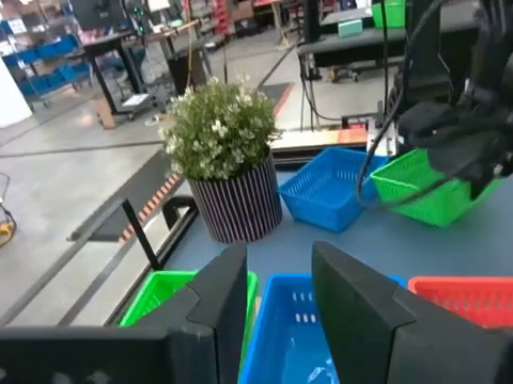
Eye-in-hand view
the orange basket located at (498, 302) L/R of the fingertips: Right
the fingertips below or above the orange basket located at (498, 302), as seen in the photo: Above
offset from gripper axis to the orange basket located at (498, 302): 18.1 centimetres to the right, 11.2 centimetres down
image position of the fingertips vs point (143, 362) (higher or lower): Higher
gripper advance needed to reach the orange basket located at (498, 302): 12.3 centimetres
